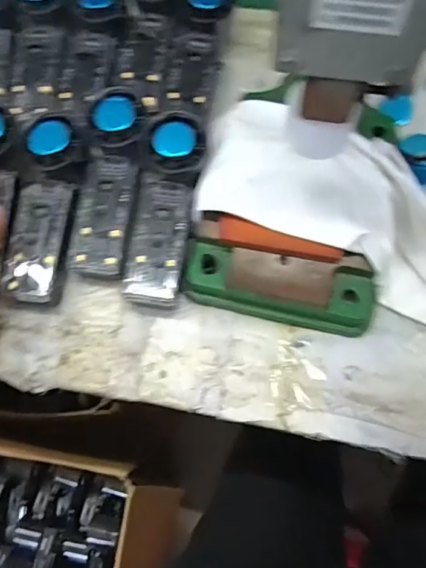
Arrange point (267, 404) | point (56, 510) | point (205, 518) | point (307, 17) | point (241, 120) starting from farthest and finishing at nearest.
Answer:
point (56, 510) → point (205, 518) → point (241, 120) → point (267, 404) → point (307, 17)

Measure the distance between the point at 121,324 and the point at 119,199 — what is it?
0.11 m

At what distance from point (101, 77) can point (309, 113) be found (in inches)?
10.26

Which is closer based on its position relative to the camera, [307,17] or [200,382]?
[307,17]

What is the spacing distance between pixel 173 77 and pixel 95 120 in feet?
0.31

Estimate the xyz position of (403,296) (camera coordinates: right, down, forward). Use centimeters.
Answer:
(15.7, 1.1, 38.5)

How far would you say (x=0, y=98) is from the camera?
1.512ft

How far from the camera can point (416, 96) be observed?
468 millimetres

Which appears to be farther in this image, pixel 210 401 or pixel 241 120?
pixel 241 120

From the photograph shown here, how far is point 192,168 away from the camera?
40.3 centimetres

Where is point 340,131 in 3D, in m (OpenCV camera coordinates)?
(0.083, -0.098, 0.307)

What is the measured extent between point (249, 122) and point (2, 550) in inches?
33.50

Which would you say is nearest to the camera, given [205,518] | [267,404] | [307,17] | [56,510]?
[307,17]

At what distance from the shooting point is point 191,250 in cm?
39.2

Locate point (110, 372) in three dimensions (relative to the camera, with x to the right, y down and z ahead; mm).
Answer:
(-83, 73, 387)

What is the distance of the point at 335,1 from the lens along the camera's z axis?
214 mm

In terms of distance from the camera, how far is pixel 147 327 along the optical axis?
39.6 cm

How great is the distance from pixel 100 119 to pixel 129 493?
46.2 centimetres

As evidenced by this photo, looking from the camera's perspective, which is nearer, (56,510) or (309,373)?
(309,373)

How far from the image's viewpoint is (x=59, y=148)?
0.41 m

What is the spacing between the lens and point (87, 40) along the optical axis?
477 mm

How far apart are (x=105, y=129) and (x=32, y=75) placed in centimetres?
12.1

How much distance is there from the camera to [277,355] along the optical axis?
380 mm
